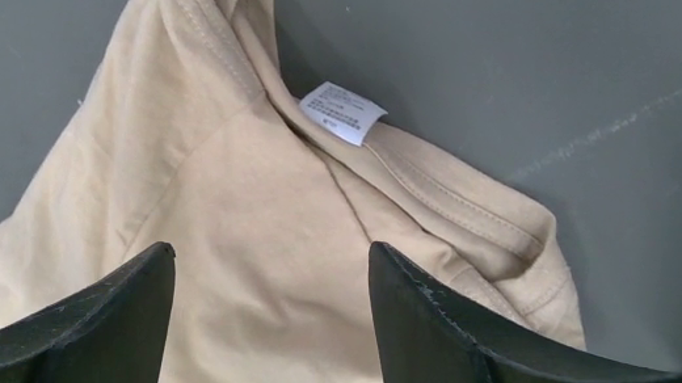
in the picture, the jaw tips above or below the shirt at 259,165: below
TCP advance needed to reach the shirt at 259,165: 68 mm
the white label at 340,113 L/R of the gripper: right
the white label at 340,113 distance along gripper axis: 74 mm
